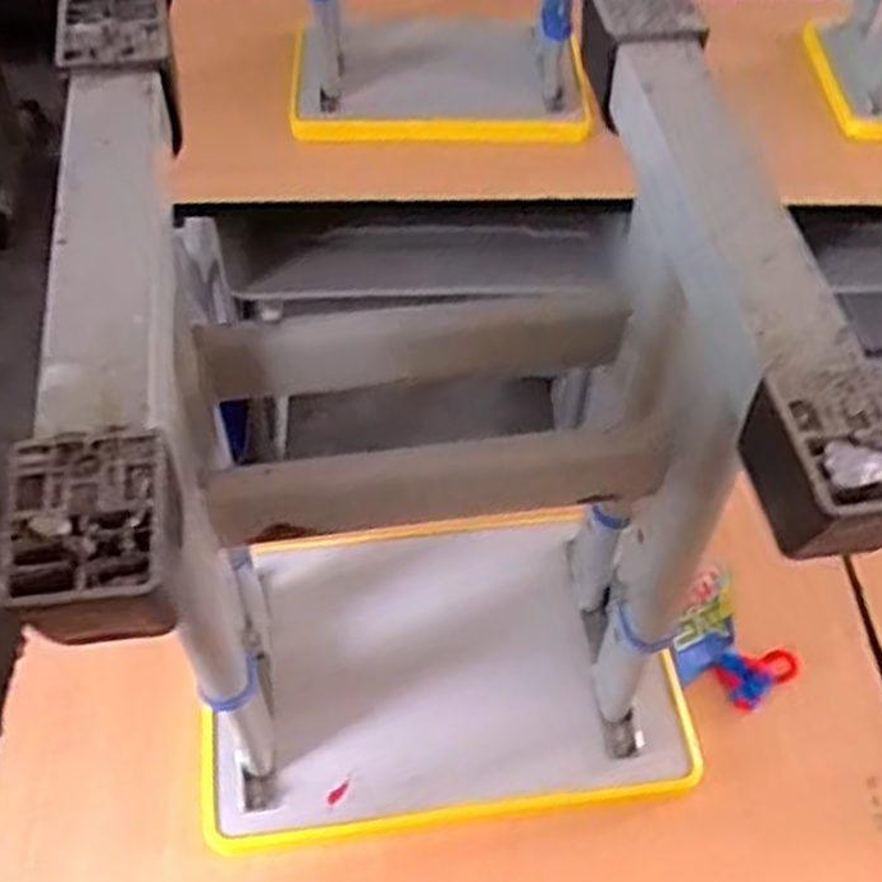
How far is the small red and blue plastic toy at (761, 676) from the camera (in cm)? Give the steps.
Endpoints: (711, 668), (800, 668)
True size ≈ 6.6 cm
Size in pixels = 800 − 711 = 89 px
Focal length ≈ 1010 px
Distance = focal length × true size / size in pixels = 1010 × 6.6 / 89 = 74.9 cm
